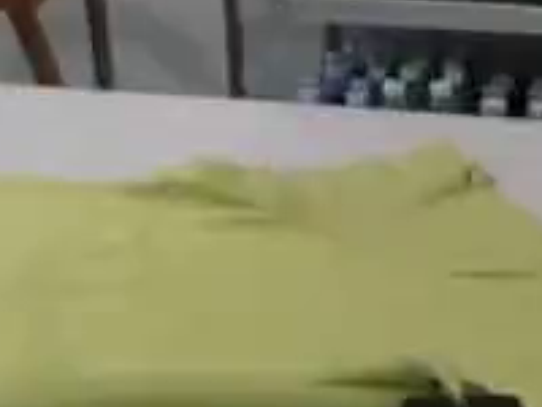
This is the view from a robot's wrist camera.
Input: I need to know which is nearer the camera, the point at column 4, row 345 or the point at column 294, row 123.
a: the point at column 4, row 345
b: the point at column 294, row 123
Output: a
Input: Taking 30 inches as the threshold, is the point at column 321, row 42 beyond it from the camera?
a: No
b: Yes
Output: b
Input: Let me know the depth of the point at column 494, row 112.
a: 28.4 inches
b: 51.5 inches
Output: b
